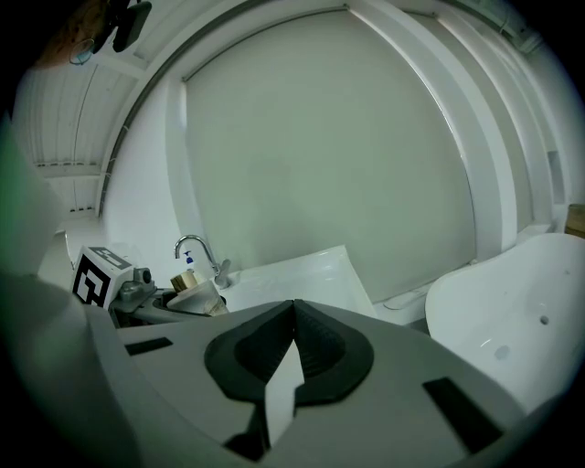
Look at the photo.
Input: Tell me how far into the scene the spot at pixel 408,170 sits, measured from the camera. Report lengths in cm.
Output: I'd estimate 48.8 centimetres.
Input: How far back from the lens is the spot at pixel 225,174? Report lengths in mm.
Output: Estimated at 685 millimetres.
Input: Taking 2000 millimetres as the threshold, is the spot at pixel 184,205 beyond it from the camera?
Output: no
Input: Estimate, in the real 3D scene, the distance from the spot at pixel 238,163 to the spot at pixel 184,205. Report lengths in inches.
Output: It comes to 16.3 inches.
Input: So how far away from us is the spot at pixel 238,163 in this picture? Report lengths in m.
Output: It's roughly 0.658 metres from the lens.
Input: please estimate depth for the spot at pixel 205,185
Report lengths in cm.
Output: It's 73.0 centimetres away.
